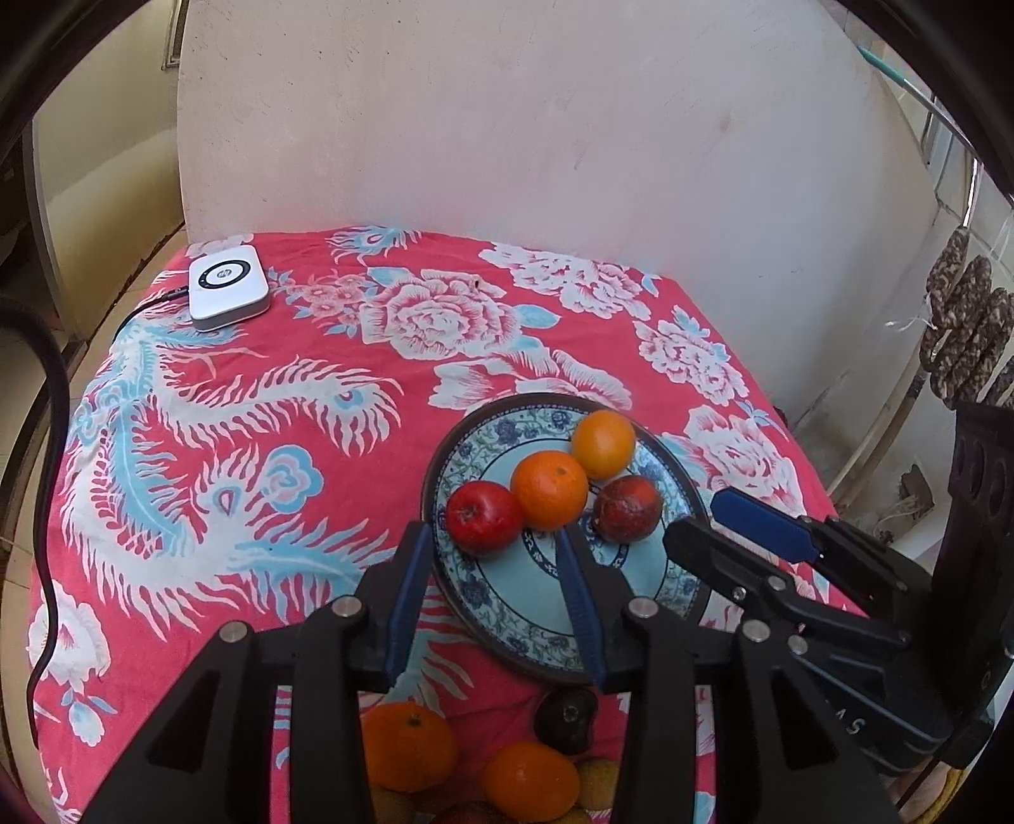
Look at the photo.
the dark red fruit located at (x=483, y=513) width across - 2.9 cm
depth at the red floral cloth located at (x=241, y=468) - 15.6 cm
